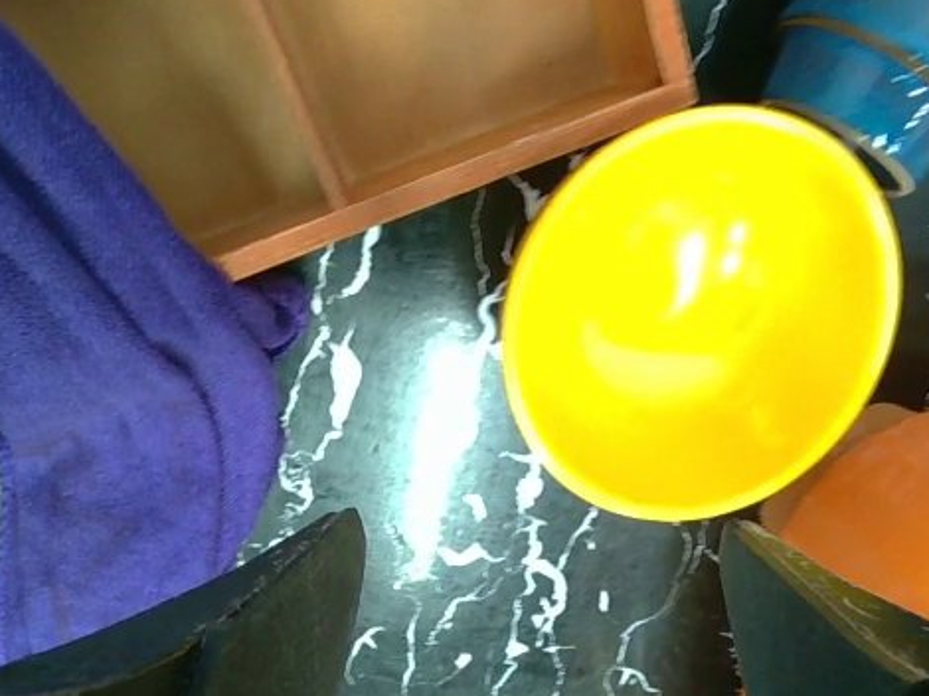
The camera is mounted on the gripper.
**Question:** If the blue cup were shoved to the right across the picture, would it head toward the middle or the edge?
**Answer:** The edge

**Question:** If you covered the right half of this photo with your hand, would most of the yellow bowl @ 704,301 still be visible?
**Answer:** No

